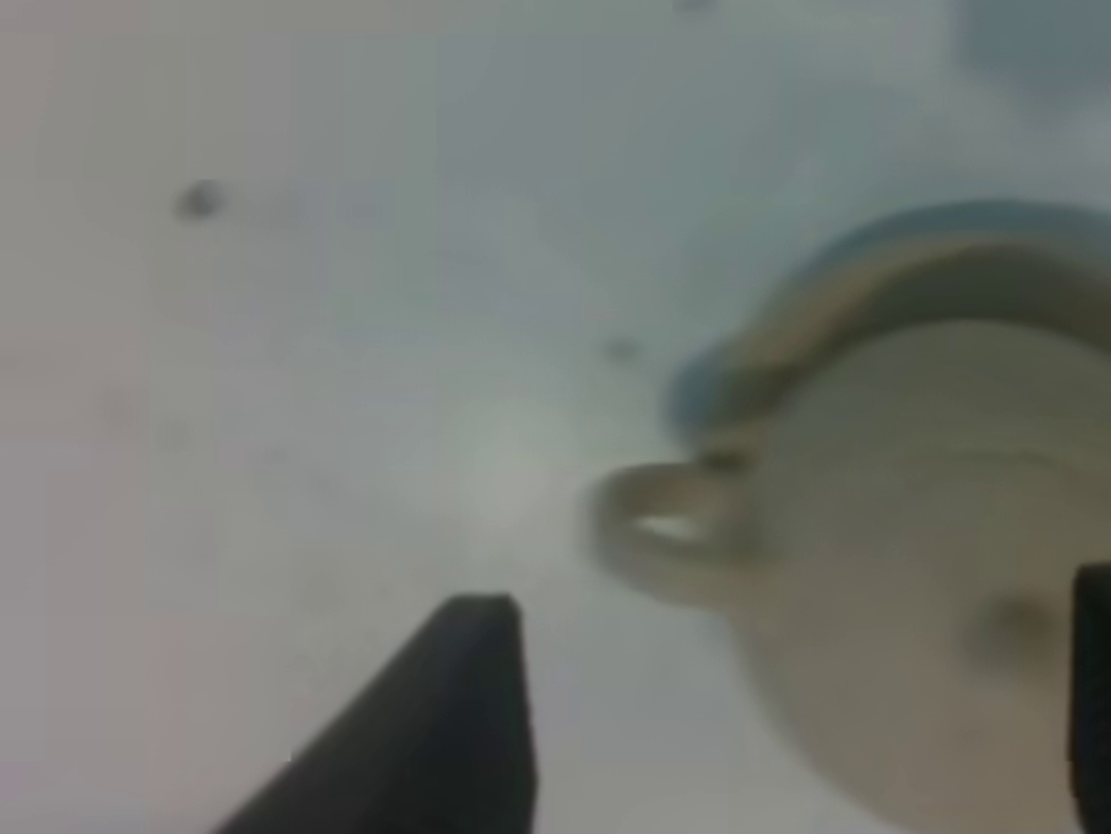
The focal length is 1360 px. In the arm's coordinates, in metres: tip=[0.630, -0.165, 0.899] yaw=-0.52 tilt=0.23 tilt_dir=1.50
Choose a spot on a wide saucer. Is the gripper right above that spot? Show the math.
Wide saucer: pixel (1000, 287)
Going straight down, the gripper lands at: (823, 316)
Offset right in the image: about 0.034 m
Offset up in the image: about 0.007 m
Image right, in the arm's axes = (cos(yaw), sin(yaw)) = (cos(-0.52), sin(-0.52)) = (0.868, -0.497)
Image up, in the arm's axes = (-sin(yaw), cos(yaw)) = (0.497, 0.868)
Move = offset right * image right + offset up * image up = 0.034 * (0.868, -0.497) + 0.007 * (0.497, 0.868) = (0.033, -0.011) m
New position = tip + move = (0.630, -0.165) + (0.033, -0.011) = (0.663, -0.176) m
Distance to move = sqrt(0.033^2 + (-0.011)^2) = 0.035 m
Lined up (within 0.02 m)? 0.035 >= 0.02, so no
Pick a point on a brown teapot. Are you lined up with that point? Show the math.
Brown teapot: pixel (1000, 539)
Going straight down, the gripper lands at: (823, 316)
Offset right in the image: about 0.033 m
Offset up in the image: about -0.036 m
Image right, in the arm's axes = (cos(yaw), sin(yaw)) = (cos(-0.52), sin(-0.52)) = (0.868, -0.497)
Image up, in the arm's axes = (-sin(yaw), cos(yaw)) = (0.497, 0.868)
Move = offset right * image right + offset up * image up = 0.033 * (0.868, -0.497) + (-0.036) * (0.497, 0.868) = (0.011, -0.048) m
New position = tip + move = (0.630, -0.165) + (0.011, -0.048) = (0.641, -0.213) m
Distance to move = sqrt(0.011^2 + (-0.048)^2) = 0.049 m
Lined up (within 0.02 m)? 0.049 >= 0.02, so no
